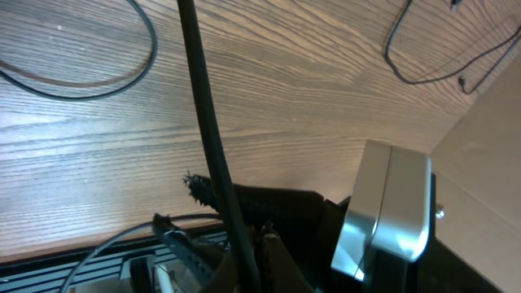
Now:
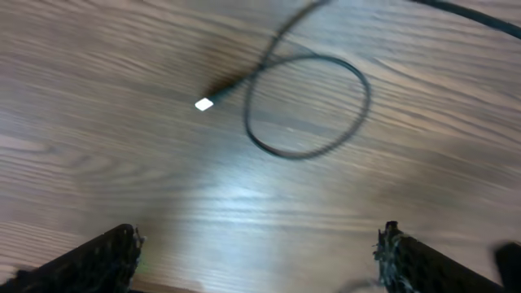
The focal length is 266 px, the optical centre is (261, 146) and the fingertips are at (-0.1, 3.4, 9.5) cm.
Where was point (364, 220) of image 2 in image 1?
[181, 130]
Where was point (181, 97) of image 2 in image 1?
out of view
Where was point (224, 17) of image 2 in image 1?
out of view
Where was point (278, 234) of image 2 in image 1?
[87, 161]
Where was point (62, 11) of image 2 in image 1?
out of view
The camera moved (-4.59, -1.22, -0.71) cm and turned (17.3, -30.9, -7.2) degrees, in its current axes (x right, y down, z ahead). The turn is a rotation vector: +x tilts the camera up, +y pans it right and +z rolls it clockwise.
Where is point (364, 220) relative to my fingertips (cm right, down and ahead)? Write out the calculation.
In image 1: (181, 130)
Lens distortion: small
Without the rotation = (181, 130) rotated by (-17.3, 30.9, 7.2) degrees = (326, 212)
Disparity in x = 326 - 364 = -38 px
Pixels from centre = 326 - 261 = 65 px
Depth = (focal length * move right - pixels from centre * move ahead) / disparity = (266 * (-4.59) - 65 * (-0.71)) / (-38) = (-1220.94 - (-46.15)) / (-38) = -1174.79 / (-38) = 30.9 cm
Right of the camera = (x - centre x) * depth / focal length = (364 - 261) * 30.9 / 266 = 12.0 cm
Down from the camera = (y - centre y) * depth / focal length = (220 - 146) * 30.9 / 266 = 8.6 cm
From the fingertips = (right, down, depth) - fingertips = (12.0, 8.6, 30.9) - (-0.1, 3.4, 9.5) = (12.1, 5.2, 21.4) cm
Between the fingers? no
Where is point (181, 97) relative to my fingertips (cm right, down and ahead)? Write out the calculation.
In image 1: out of view, so can't triangulate
Estimated depth ≈ 25.3 cm
Right of the camera = (x - centre x) * depth / focal length = (181 - 261) * 25.3 / 266 = -7.6 cm
Down from the camera = (y - centre y) * depth / focal length = (97 - 146) * 25.3 / 266 = -4.7 cm
From the fingertips = (right, down, depth) - fingertips = (-7.6, -4.7, 25.3) - (-0.1, 3.4, 9.5) = (-7.5, -8.1, 15.8) cm
Between the fingers? no
